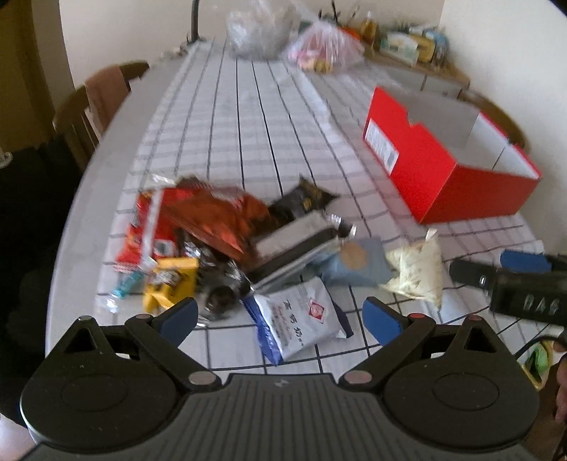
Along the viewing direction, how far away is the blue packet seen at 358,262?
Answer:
Depth: 256mm.
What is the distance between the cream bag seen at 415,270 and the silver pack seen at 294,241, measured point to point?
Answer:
That's roughly 118mm.
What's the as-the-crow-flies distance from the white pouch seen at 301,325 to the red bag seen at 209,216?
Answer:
Straight line: 121mm.
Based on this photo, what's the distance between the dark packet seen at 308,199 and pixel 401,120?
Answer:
About 183mm, straight-line.
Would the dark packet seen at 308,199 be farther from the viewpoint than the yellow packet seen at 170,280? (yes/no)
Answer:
yes
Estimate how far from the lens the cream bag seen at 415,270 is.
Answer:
Somewhere near 223mm.
